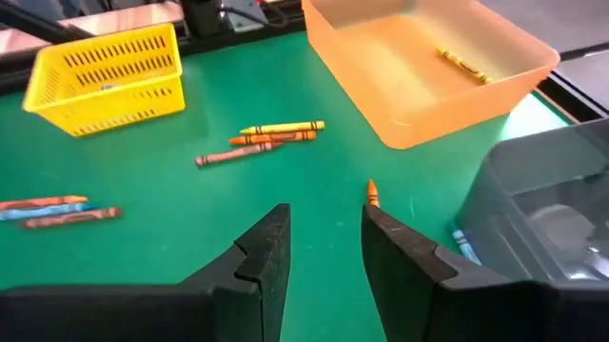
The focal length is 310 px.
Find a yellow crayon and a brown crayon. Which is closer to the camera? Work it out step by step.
Yellow crayon: at (316, 124), depth ≈ 34.1 cm
Brown crayon: at (112, 212), depth ≈ 28.5 cm
Compare the depths: 28.5 < 34.1
Closer: brown crayon
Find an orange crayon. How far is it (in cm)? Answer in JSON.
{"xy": [64, 199], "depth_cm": 29.5}
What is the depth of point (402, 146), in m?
0.320
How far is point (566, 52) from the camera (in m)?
1.807
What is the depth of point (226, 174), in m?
0.315
